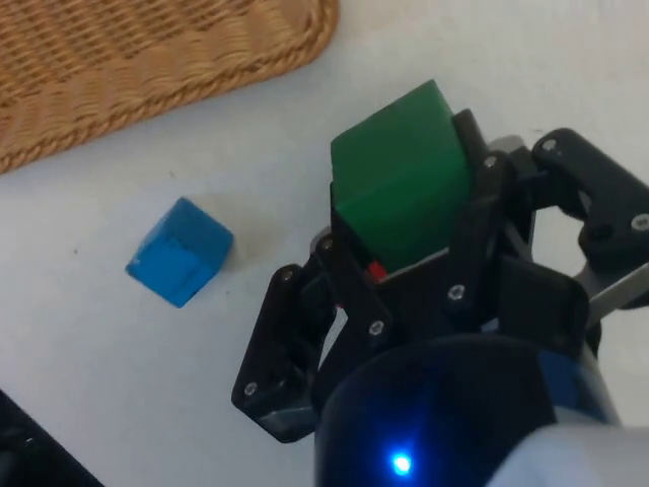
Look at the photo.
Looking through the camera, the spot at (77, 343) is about 549 mm away.
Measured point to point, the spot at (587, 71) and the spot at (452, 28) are 87 mm apart.
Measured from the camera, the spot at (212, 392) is 569 mm away.
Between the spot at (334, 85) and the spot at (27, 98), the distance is 200 mm.
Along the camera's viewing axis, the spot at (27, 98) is 406 mm out.
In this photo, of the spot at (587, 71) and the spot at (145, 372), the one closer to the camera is the spot at (587, 71).
